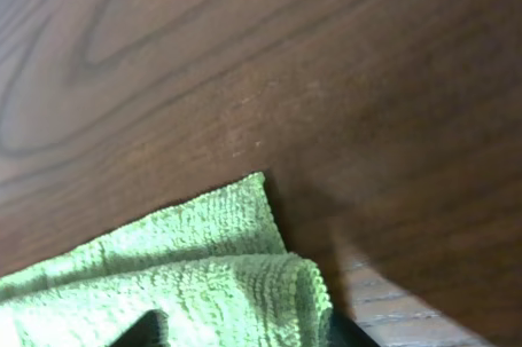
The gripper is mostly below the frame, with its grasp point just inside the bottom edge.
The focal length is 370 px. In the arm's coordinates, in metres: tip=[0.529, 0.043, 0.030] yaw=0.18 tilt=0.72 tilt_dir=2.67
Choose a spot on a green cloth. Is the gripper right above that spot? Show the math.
Green cloth: at (194, 263)
Where the gripper would land: (266, 322)
Error right in the image: about -0.033 m
Error up in the image: about 0.012 m
Image right, in the arm's axes = (cos(yaw), sin(yaw)) = (cos(0.18), sin(0.18)) = (0.984, 0.179)
Image up, in the arm's axes = (-sin(yaw), cos(yaw)) = (-0.179, 0.984)
Move = error right * image right + error up * image up = -0.033 * (0.984, 0.179) + 0.012 * (-0.179, 0.984) = (-0.035, 0.006) m
New position = tip + move = (0.529, 0.043) + (-0.035, 0.006) = (0.494, 0.049) m
Distance to move = sqrt((-0.035)^2 + 0.006^2) = 0.036 m
Lined up (within 0.02 m)? 0.036 >= 0.02, so no
